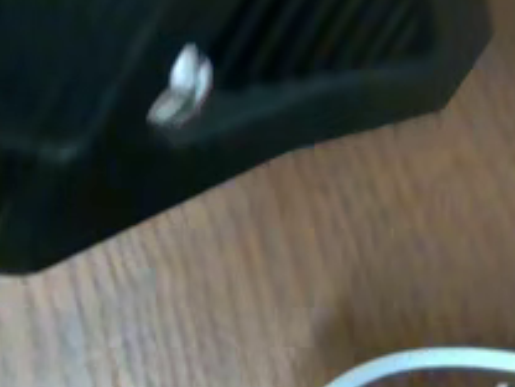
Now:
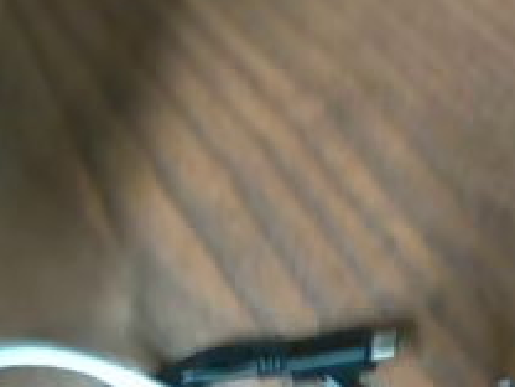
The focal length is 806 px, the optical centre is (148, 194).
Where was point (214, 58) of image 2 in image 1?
out of view
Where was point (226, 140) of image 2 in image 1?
out of view
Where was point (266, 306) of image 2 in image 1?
out of view
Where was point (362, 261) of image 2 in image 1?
out of view
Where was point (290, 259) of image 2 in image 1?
out of view
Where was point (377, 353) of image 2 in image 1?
out of view
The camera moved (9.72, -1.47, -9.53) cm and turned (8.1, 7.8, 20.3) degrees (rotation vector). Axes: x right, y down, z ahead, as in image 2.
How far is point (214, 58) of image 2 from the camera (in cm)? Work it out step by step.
Same point in image 1: out of view, so can't triangulate
Depth by eye ≈ 24.1 cm
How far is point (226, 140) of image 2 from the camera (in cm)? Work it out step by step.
Same point in image 1: out of view, so can't triangulate
Depth by eye ≈ 23.1 cm
